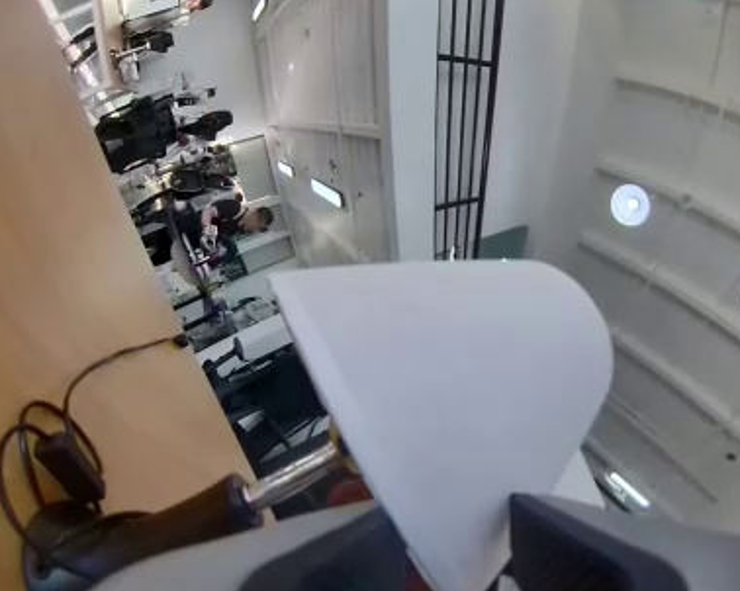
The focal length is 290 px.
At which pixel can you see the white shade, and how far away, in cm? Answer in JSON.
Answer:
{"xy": [437, 386], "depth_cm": 9.4}

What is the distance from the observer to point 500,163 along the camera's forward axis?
3.210 metres

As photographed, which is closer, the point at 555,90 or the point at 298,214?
the point at 555,90

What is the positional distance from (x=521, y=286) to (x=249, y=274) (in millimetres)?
6874

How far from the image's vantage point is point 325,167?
3.943m

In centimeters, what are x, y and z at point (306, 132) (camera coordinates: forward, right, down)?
(405.0, -93.0, -224.7)

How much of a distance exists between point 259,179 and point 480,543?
21.658 ft

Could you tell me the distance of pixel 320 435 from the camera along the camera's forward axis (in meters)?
1.950

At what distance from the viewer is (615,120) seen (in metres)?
3.203

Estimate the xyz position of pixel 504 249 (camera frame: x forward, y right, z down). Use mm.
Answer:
(4026, 1903, -728)

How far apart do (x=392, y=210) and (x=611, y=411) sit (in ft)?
17.205

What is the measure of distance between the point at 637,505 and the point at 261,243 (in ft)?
30.751

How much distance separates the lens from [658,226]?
3.071 m

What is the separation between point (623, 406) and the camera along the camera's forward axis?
380.7 centimetres

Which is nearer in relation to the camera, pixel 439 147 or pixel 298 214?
pixel 439 147

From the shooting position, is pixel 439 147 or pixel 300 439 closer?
pixel 300 439

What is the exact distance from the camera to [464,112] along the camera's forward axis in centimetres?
269.4

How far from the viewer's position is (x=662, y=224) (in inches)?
118.56
